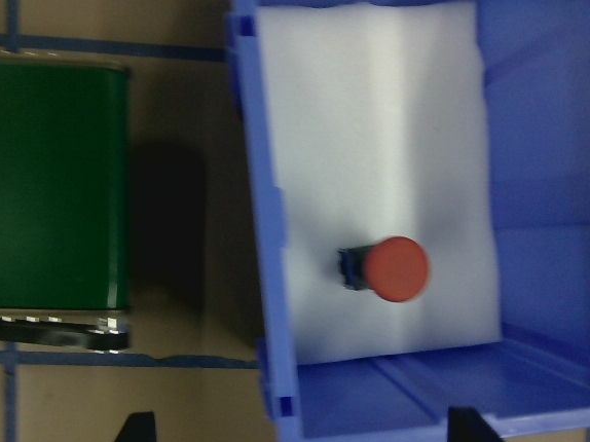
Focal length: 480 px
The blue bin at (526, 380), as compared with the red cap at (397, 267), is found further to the right in the image.
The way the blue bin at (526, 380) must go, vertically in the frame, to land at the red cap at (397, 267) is up.
